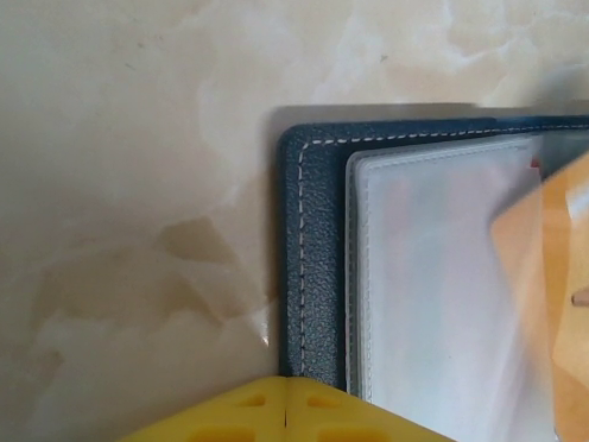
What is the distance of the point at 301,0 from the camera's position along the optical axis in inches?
3.23

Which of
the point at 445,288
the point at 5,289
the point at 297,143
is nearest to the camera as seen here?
the point at 5,289

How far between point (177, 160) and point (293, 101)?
0.080ft

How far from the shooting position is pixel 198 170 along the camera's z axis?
0.252 ft

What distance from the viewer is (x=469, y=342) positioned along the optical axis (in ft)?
0.40

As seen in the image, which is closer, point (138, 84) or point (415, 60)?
point (138, 84)

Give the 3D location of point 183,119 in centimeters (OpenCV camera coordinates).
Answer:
(-1.8, -1.6, 7.4)

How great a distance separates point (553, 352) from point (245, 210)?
99mm

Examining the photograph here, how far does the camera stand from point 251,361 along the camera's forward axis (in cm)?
8.9

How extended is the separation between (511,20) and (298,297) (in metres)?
0.09

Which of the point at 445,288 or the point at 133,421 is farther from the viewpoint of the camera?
the point at 445,288

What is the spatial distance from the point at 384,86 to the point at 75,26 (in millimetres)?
58

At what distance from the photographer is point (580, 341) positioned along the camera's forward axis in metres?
0.13

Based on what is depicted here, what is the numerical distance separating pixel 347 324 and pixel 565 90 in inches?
3.73

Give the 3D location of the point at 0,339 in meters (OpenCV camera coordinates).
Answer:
(-0.042, 0.017, 0.065)

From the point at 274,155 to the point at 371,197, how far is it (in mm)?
21

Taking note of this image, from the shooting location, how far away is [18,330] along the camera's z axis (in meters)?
0.07

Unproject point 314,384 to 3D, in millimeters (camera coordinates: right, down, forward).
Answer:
(4, 30, 85)

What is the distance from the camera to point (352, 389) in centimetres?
9.9

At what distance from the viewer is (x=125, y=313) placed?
0.07 m

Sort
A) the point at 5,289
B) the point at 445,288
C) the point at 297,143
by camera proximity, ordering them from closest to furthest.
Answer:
the point at 5,289 → the point at 297,143 → the point at 445,288

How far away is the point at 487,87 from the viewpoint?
0.11 m

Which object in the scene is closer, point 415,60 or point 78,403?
point 78,403
